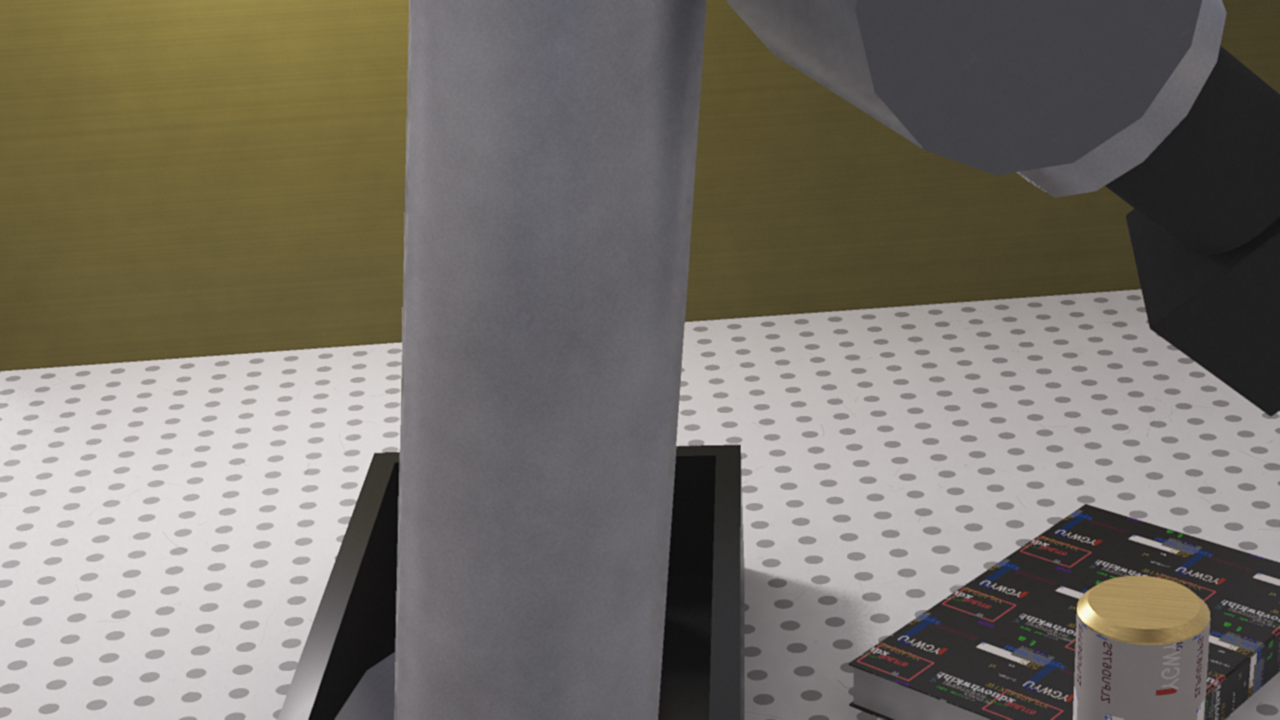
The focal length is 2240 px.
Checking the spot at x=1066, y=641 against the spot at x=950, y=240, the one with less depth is the spot at x=1066, y=641.
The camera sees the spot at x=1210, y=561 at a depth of 46.2 inches.
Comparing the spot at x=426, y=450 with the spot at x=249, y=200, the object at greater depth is the spot at x=249, y=200.
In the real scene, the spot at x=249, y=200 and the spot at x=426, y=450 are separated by 38.1 inches, point to point.
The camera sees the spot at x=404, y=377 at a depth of 23.5 inches.
